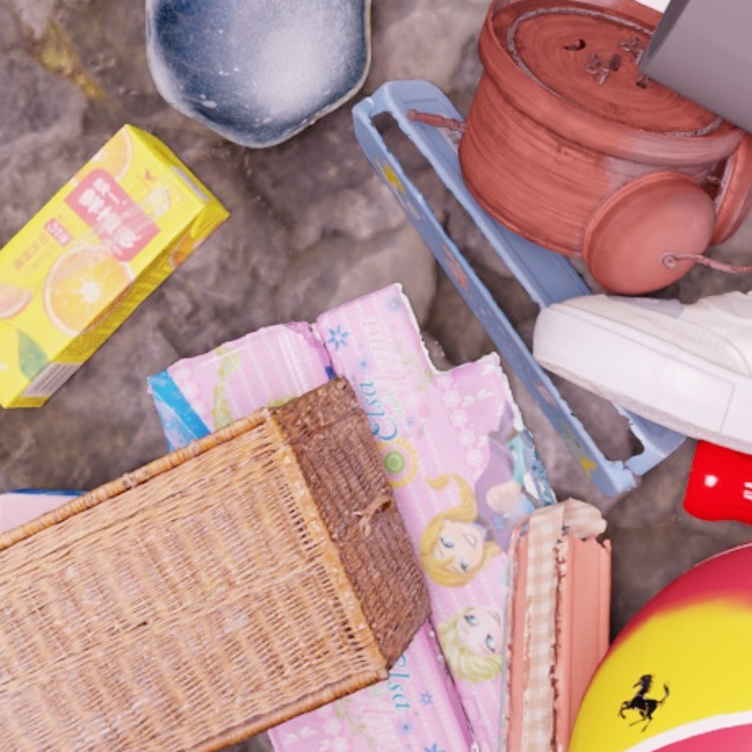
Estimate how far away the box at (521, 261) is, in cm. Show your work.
Edge pixels: (377, 88), (649, 468)
Actual size ≈ 20.9 cm
Size in pixels = √((649 − 377)² + (468 − 88)²) = 467 px
Focal length ≈ 1500 px
Distance = focal length × actual size / size in pixels = 1500 × 20.9 / 467 = 67.1 cm
